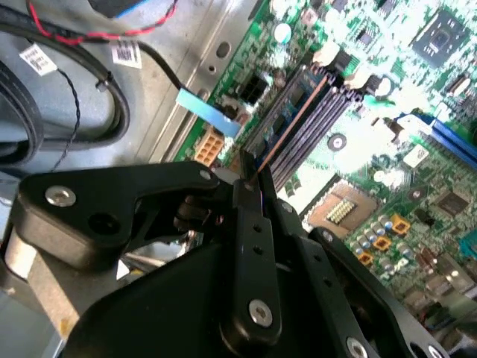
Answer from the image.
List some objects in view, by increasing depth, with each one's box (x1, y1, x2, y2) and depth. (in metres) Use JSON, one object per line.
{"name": "black cable", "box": [0, 62, 43, 167], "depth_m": 0.135}
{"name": "black cable", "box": [85, 39, 186, 90], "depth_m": 0.150}
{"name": "blue expansion slot", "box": [411, 113, 477, 170], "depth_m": 0.173}
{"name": "black RAM slot", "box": [271, 87, 362, 189], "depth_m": 0.175}
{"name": "black cable", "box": [0, 17, 130, 151], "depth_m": 0.177}
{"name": "green motherboard", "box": [209, 0, 477, 319], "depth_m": 0.208}

